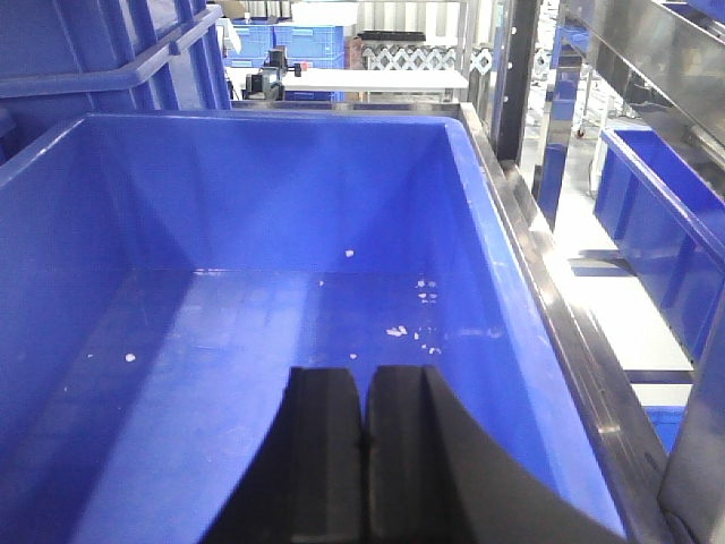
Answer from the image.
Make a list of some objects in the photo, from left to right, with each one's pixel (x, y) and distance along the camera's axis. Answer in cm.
blue plastic bin: [60, 60]; 50.5 cm
blue plastic bin: [164, 277]; 58.2 cm
blue plastic bin: [659, 214]; 85.8 cm

